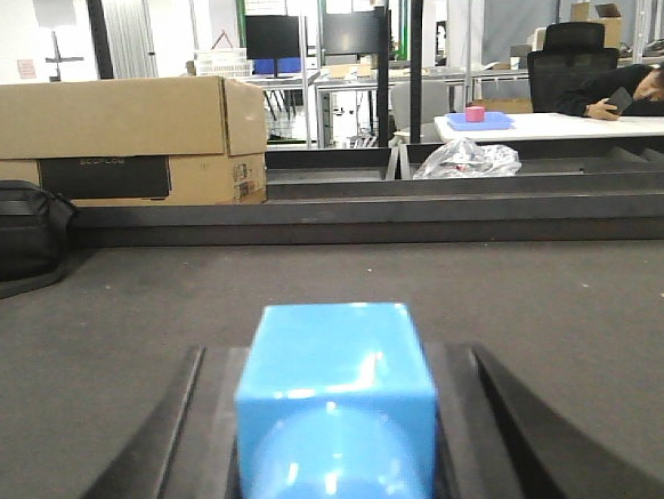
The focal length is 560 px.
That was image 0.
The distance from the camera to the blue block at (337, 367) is 8.9 cm.
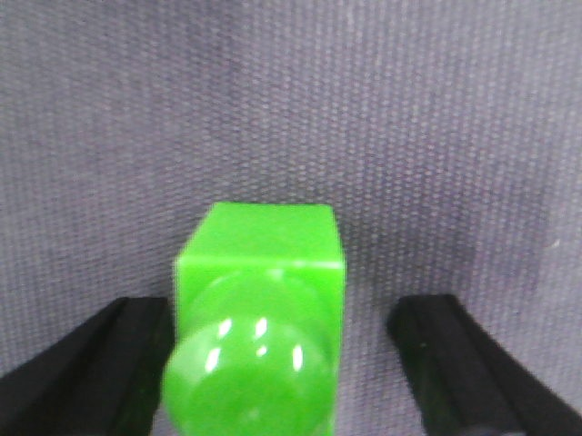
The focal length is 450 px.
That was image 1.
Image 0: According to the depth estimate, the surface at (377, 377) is 8.5 cm from the camera.
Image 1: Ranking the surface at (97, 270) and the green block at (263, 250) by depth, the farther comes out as the surface at (97, 270).
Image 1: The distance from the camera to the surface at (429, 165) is 10.8 cm.
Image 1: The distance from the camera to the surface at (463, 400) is 7.4 cm.
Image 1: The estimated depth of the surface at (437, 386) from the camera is 8.1 cm.
